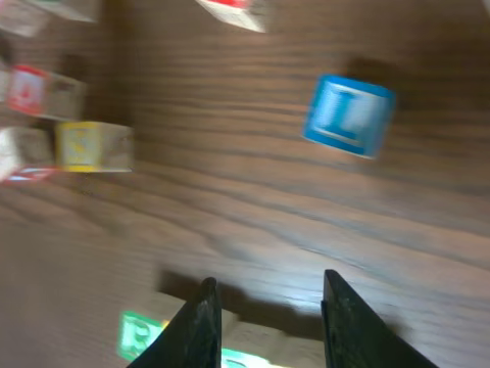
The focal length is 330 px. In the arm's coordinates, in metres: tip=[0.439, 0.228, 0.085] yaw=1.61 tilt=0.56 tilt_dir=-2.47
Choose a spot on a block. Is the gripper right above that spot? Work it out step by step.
Block: at (352, 106)
Spot straight below the gripper: (321, 249)
Gap right in the image ≈ 0.020 m
Gap up in the image ≈ 0.068 m
Image right, in the arm's axes = (cos(yaw), sin(yaw)) = (cos(1.61), sin(1.61)) = (-0.039, 0.999)
Image up, in the arm's axes = (-sin(yaw), cos(yaw)) = (-0.999, -0.039)
Move = gap right × image right + gap up × image up = 0.020 × (-0.039, 0.999) + 0.068 × (-0.999, -0.039) = (-0.069, 0.017) m
New position = tip + move = (0.439, 0.228) + (-0.069, 0.017) = (0.370, 0.245) m
Distance to move = √((-0.069)² + 0.017²) = 0.071 m
Lined up (within 0.02 m)? 0.071 ≥ 0.02, so no
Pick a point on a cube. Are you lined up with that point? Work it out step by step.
Cube: at (16, 152)
Spot straight below the gripper: (321, 249)
Gap right in the image ≈ -0.198 m
Gap up in the image ≈ 0.056 m
Image right, in the arm's axes = (cos(yaw), sin(yaw)) = (cos(1.61), sin(1.61)) = (-0.039, 0.999)
Image up, in the arm's axes = (-sin(yaw), cos(yaw)) = (-0.999, -0.039)
Move = gap right × image right + gap up × image up = -0.198 × (-0.039, 0.999) + 0.056 × (-0.999, -0.039) = (-0.048, -0.200) m
New position = tip + move = (0.439, 0.228) + (-0.048, -0.200) = (0.391, 0.028) m
Distance to move = √((-0.048)² + (-0.200)²) = 0.206 m
Lined up (within 0.02 m)? 0.206 ≥ 0.02, so no
